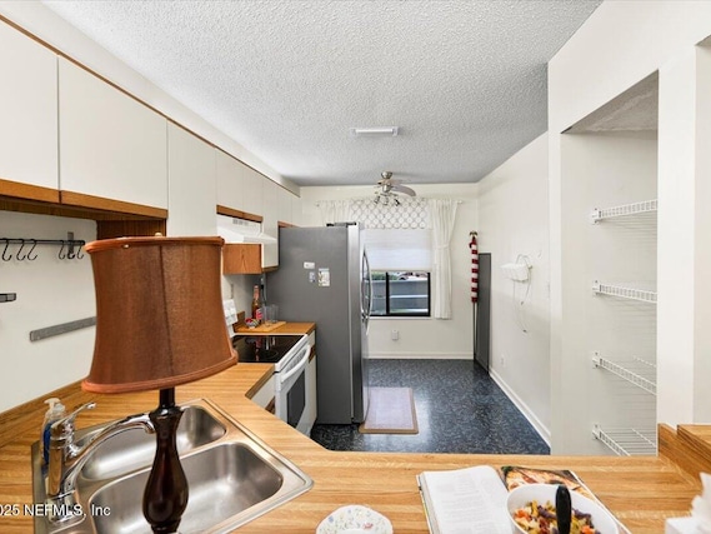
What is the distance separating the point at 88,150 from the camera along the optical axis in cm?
119

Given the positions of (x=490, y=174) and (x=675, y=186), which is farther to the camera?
(x=490, y=174)

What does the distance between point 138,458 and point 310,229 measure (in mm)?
2200

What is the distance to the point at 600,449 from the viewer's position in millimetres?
1601

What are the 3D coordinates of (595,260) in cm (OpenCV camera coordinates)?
(116, -3, 158)

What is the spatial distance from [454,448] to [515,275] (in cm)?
162

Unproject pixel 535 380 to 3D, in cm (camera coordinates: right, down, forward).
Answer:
(161, 102, 297)

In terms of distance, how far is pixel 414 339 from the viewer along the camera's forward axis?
4.95 meters

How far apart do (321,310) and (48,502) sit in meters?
2.36

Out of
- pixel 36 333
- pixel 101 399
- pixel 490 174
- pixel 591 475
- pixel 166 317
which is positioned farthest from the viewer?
pixel 490 174

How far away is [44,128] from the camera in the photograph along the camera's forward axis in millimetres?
1042

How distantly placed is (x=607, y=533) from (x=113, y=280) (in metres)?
0.93

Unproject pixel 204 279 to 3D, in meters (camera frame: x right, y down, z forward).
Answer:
(-0.26, 0.02, 0.60)

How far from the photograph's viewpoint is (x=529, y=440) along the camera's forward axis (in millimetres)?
2768

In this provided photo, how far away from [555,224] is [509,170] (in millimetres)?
2175

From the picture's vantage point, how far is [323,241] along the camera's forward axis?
320 centimetres

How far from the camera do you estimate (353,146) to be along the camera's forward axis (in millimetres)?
3155

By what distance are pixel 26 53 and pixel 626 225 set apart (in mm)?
2299

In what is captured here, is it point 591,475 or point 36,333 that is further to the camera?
point 36,333

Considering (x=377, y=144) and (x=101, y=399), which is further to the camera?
(x=377, y=144)

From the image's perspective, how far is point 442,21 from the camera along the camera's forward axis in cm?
145

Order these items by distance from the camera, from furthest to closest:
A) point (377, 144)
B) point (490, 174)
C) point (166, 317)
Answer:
point (490, 174) > point (377, 144) > point (166, 317)

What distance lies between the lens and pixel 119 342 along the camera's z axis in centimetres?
54
